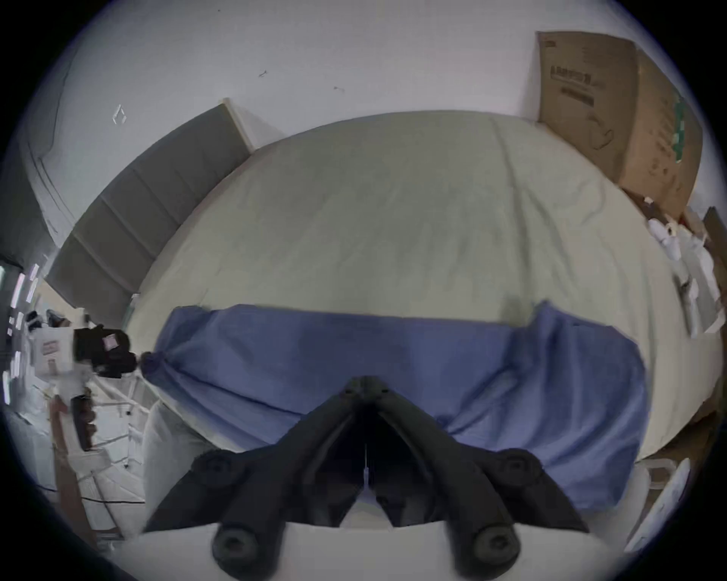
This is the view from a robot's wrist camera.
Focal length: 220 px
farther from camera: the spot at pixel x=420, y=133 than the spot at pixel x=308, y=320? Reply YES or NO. YES
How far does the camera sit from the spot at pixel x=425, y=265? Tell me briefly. Depth: 9.4 inches.
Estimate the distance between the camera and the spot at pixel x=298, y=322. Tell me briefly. It's roughly 9.1 inches from the lens.
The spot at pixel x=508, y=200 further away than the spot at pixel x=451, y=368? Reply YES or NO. YES
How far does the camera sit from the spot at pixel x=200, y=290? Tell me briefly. Estimated at 12.8 inches.
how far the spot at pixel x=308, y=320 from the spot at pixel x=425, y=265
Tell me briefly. Estimated: 5.7 inches.
